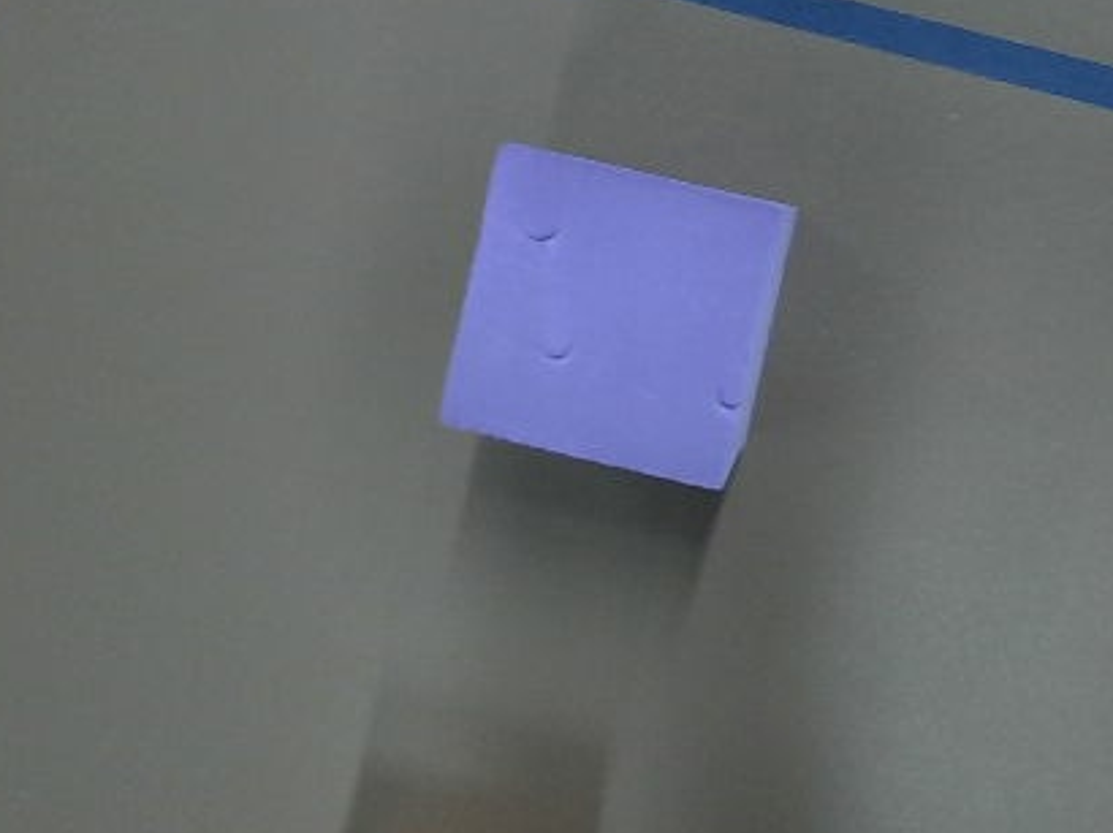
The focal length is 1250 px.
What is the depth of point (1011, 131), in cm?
34.0
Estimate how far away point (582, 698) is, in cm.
34.8
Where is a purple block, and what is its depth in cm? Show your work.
Pixel: (623, 283)
Edge pixels: (469, 283), (763, 350)
Apparent size = √((763 − 469)² + (350 − 283)²) = 302 px
Real size ≈ 6.5 cm
Depth = focal length × real size ÷ apparent size = 1250 × 6.5 ÷ 302 = 26.9 cm
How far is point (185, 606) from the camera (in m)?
0.36
